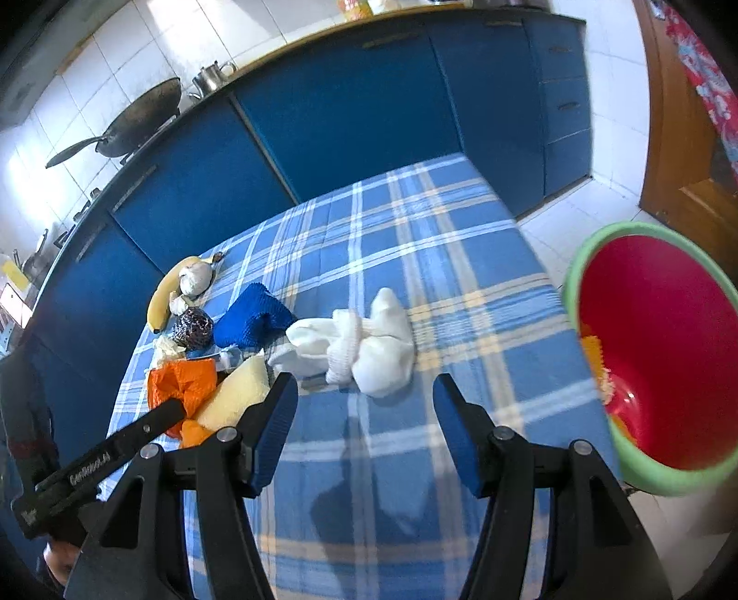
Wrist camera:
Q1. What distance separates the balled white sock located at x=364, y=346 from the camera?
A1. Approx. 15.7 cm.

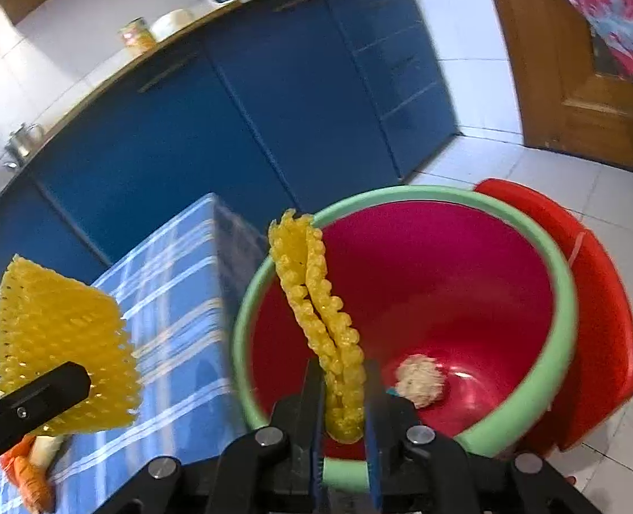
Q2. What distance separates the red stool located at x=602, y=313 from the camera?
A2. Approx. 19.3 cm.

